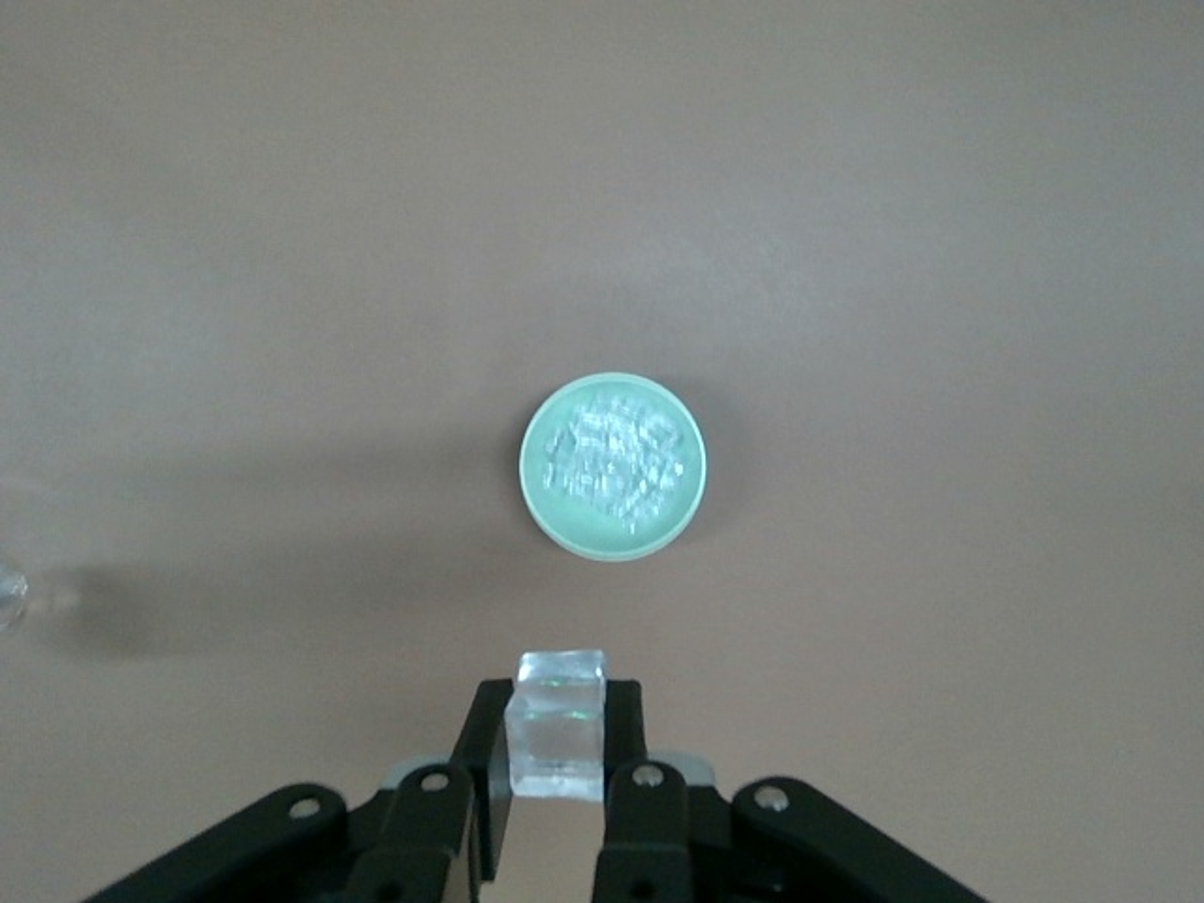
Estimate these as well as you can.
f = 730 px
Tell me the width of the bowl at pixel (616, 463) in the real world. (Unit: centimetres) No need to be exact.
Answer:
14 cm, roughly.
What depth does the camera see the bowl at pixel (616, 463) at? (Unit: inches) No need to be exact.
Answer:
The bowl at pixel (616, 463) sits about 22 in away.
